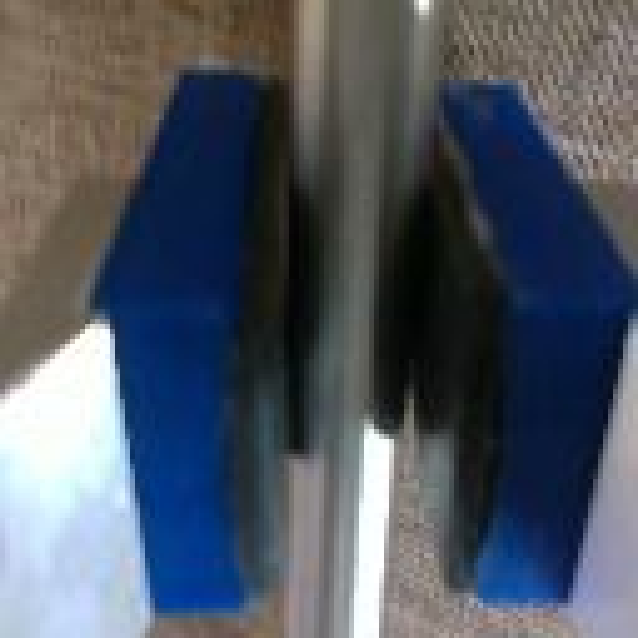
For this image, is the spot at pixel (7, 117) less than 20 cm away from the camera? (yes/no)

no

